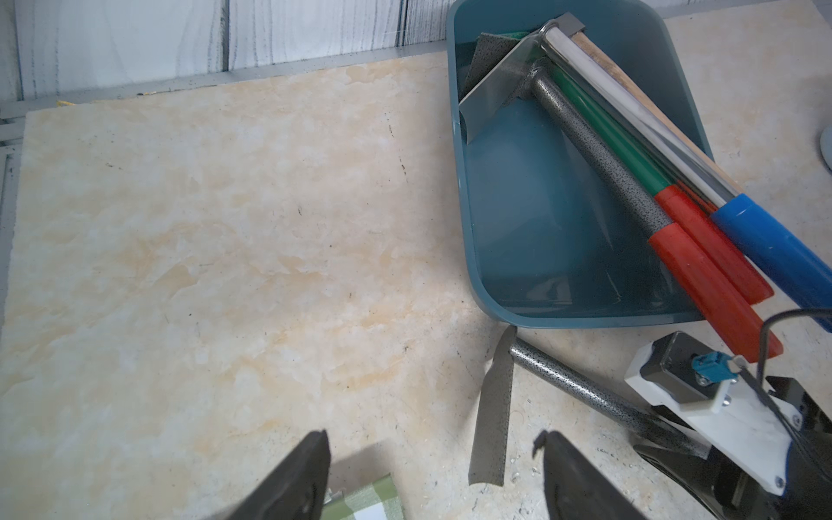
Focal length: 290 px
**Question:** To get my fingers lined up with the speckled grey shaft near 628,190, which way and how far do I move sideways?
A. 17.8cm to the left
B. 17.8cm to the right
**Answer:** B

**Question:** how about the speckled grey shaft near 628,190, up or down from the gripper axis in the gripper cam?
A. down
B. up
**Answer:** B

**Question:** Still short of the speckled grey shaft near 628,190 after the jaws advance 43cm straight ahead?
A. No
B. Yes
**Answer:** A

